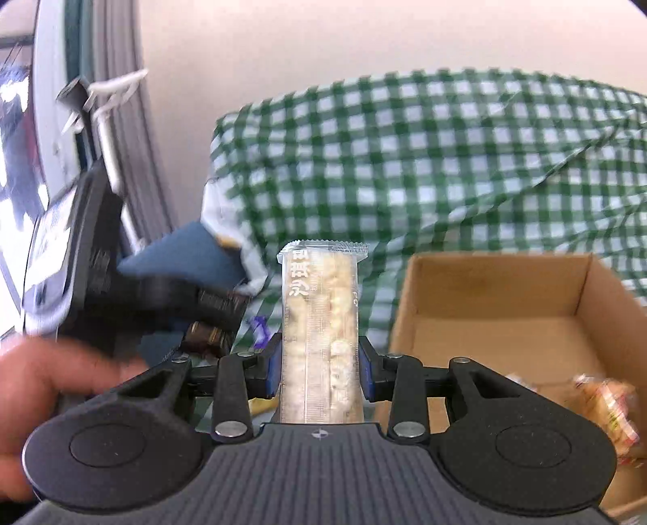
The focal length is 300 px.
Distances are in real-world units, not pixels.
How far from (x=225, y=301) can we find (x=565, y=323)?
1.430 feet

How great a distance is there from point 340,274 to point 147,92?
1127 mm

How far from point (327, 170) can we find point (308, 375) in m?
0.523

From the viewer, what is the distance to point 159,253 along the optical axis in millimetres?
463

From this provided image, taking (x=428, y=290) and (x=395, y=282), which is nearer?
(x=428, y=290)

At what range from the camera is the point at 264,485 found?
0.135 ft

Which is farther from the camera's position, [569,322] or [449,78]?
[449,78]

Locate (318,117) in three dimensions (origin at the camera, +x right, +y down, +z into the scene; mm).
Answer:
(-4, -338, 606)

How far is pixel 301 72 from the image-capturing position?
689 mm

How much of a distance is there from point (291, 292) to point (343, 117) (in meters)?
0.570

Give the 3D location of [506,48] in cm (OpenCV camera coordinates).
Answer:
(48.3, -58.1, 50.9)

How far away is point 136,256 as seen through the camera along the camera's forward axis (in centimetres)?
45.7

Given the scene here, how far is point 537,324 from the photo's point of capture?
342mm

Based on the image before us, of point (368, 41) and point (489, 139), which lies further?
point (368, 41)

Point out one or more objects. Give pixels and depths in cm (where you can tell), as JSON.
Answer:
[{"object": "open cardboard box", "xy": [505, 307], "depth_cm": 37.0}, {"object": "orange-wrapped snack", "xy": [606, 404]}]

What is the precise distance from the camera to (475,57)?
0.550 m

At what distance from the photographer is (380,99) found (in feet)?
1.841

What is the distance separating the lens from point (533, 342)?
31.6 centimetres
